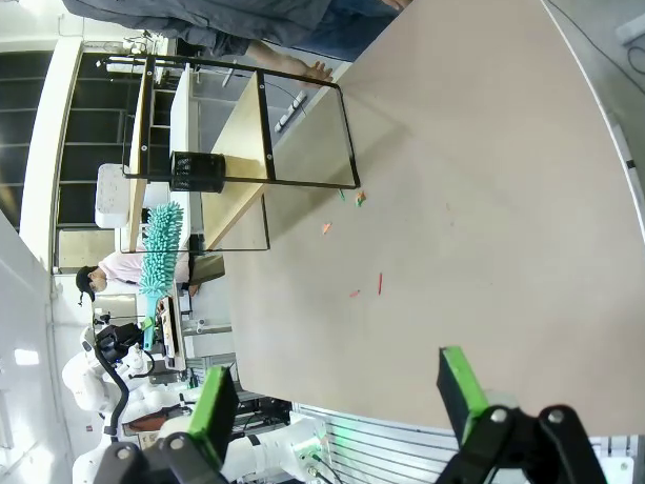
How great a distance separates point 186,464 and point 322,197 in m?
0.645

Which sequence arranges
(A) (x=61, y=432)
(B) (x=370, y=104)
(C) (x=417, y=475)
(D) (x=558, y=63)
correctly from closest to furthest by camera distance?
1. (D) (x=558, y=63)
2. (B) (x=370, y=104)
3. (C) (x=417, y=475)
4. (A) (x=61, y=432)

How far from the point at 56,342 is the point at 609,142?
22.018ft

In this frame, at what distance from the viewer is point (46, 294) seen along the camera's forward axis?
4826mm

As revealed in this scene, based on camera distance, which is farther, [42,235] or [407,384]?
[42,235]

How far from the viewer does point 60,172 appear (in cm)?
543.0

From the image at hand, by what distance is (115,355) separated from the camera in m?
0.875

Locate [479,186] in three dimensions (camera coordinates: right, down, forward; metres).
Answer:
(0.182, -0.065, 0.410)

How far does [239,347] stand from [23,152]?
6526mm

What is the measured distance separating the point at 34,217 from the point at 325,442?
6.216 metres

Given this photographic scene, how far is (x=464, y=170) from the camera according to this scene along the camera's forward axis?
1.403 feet

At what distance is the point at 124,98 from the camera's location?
20.810ft

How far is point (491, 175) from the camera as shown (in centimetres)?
39.4

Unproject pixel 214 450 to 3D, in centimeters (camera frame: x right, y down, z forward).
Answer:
(-3.5, 6.7, 10.6)

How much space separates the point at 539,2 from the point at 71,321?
664.3 centimetres

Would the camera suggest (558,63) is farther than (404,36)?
No

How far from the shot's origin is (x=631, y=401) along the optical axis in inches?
9.52

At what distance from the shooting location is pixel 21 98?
5.054 meters

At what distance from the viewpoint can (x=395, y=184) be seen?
537 mm

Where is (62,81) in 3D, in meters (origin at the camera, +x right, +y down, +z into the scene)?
(-4.955, -3.087, 5.529)

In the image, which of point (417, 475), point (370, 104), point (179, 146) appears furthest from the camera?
point (179, 146)

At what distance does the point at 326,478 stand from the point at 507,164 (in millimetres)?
957

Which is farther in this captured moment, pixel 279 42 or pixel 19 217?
pixel 19 217
